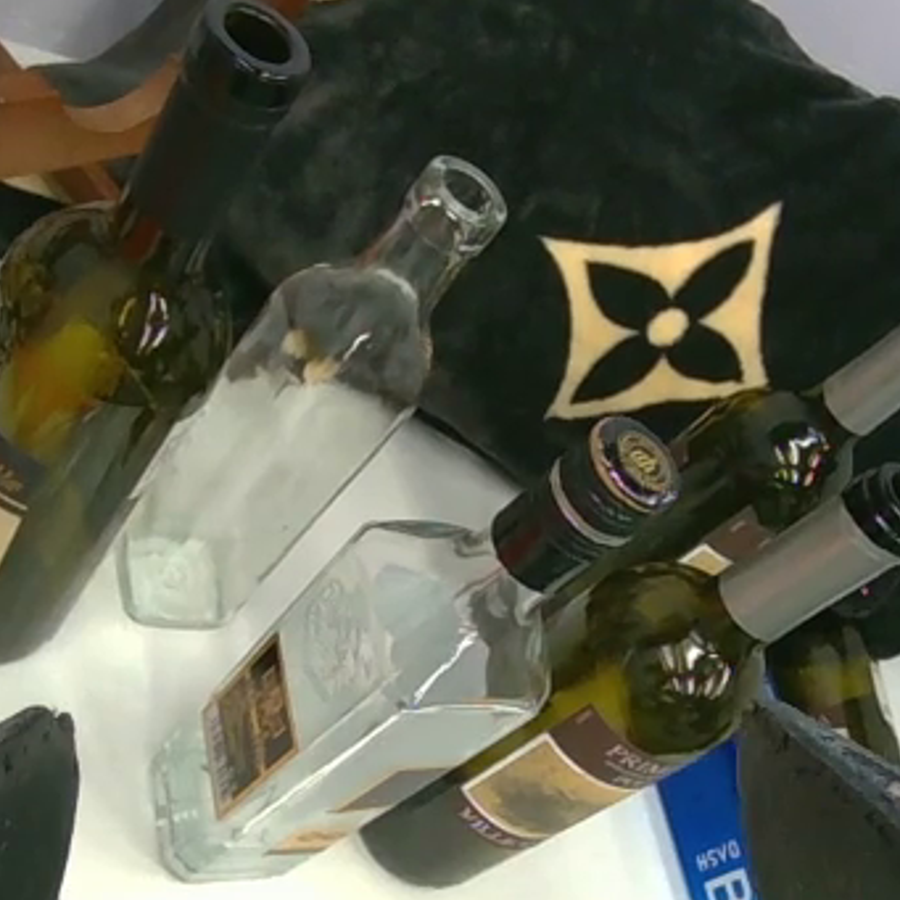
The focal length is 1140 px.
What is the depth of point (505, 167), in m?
0.546
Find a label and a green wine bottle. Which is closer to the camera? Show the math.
Label: at (246, 713), depth ≈ 40.8 cm
Green wine bottle: at (98, 336), depth ≈ 32.9 cm
Compare the depths: 32.9 < 40.8
Closer to the camera: green wine bottle
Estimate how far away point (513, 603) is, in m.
0.327
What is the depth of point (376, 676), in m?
0.342
